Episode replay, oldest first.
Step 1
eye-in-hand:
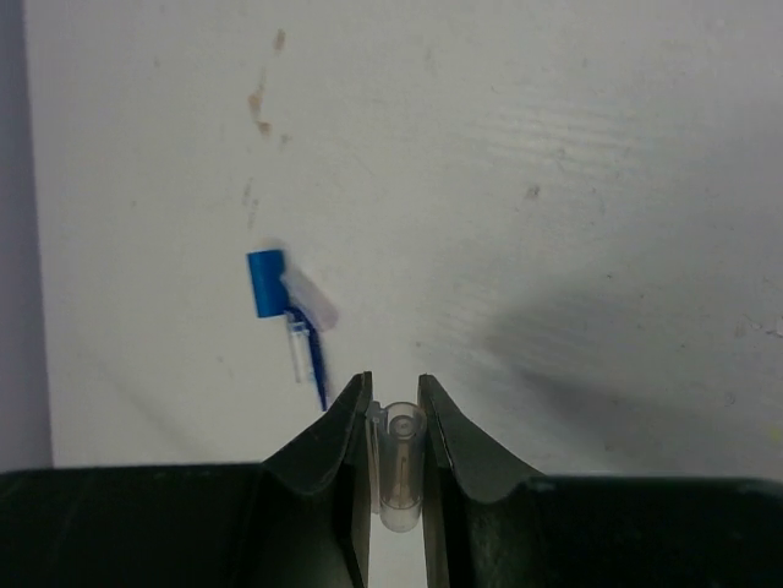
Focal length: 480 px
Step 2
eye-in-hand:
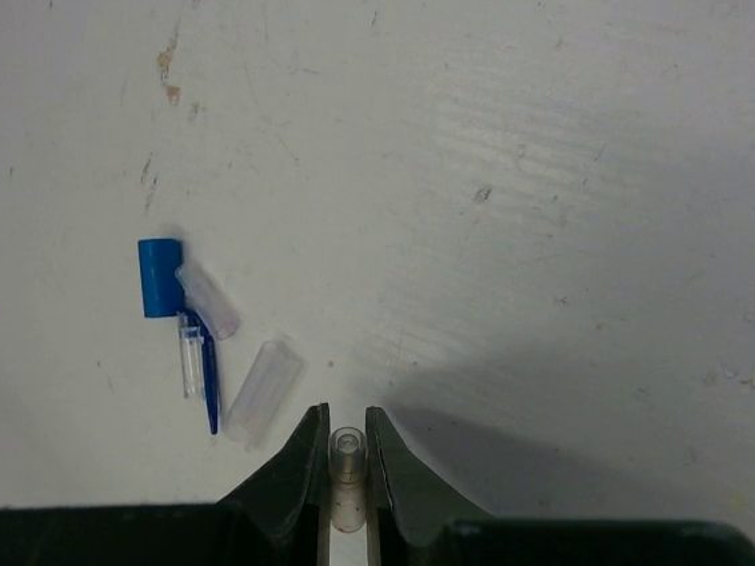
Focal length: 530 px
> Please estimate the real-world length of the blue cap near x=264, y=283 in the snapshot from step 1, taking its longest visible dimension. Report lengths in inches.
1.2 inches.
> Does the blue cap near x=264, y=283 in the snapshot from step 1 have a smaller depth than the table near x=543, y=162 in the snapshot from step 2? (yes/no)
No.
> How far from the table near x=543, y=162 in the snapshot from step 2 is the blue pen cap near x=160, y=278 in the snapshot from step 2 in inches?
5.6 inches.
